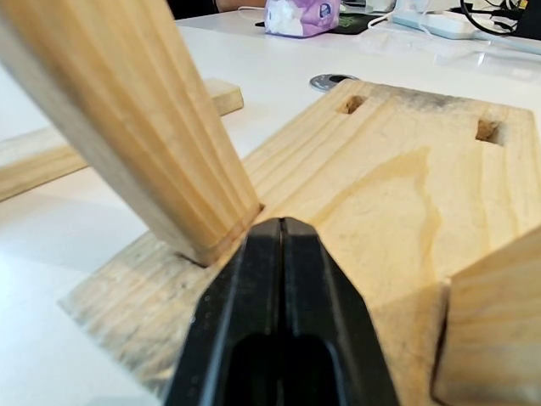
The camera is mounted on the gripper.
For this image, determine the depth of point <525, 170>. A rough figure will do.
12 centimeters.
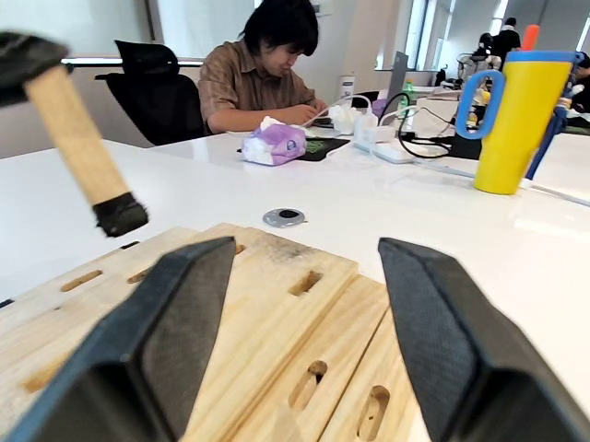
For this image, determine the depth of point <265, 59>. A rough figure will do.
100 centimeters.
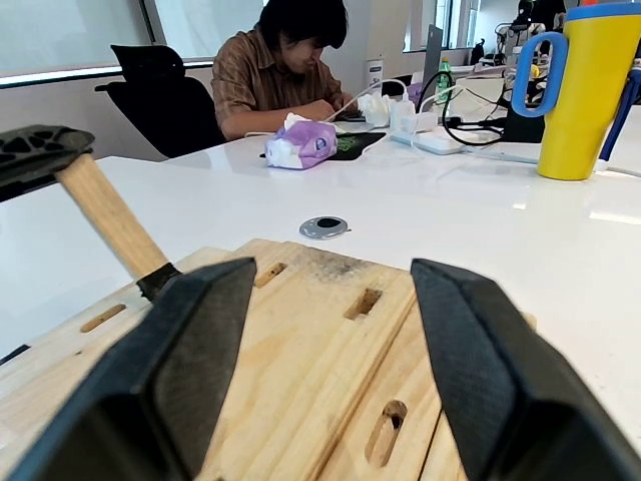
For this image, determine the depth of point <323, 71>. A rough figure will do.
119 centimeters.
